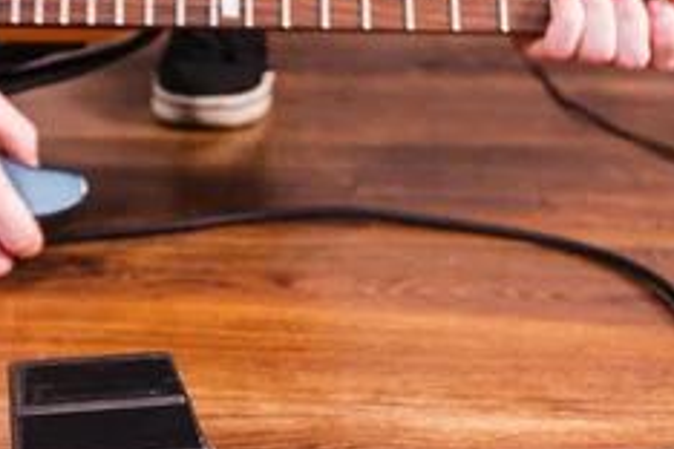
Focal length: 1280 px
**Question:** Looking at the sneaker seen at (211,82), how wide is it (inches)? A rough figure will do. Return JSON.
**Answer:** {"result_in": 3}

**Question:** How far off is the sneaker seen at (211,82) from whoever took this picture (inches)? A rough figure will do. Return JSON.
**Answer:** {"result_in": 36}

